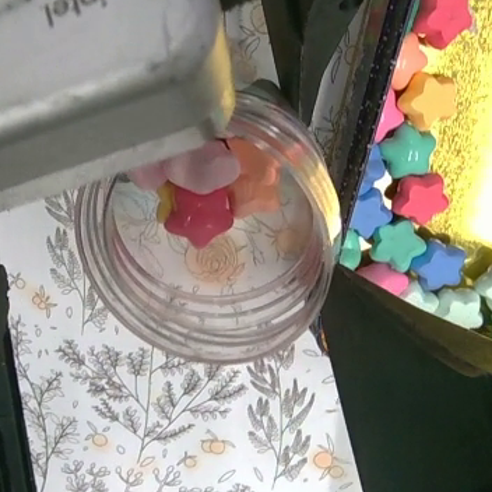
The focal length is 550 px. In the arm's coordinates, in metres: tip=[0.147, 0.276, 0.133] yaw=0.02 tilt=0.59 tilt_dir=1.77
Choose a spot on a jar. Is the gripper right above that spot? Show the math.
Jar: at (231, 301)
Going straight down, the gripper lands at: (179, 226)
Error right in the picture ≈ 0.018 m
Error up in the picture ≈ -0.011 m
Picture right, in the arm's axes = (cos(yaw), sin(yaw)) = (cos(0.02), sin(0.02)) = (1.000, 0.020)
Picture up, in the arm's axes = (-sin(yaw), cos(yaw)) = (-0.020, 1.000)
Move = error right * picture right + error up * picture up = 0.018 * (1.000, 0.020) + (-0.011) * (-0.020, 1.000) = (0.018, -0.011) m
Target = tip + move = (0.147, 0.276) + (0.018, -0.011) = (0.165, 0.265) m
Distance to move = sqrt(0.018^2 + (-0.011)^2) = 0.021 m
Lined up (within 0.02 m)? 0.021 >= 0.02, so no
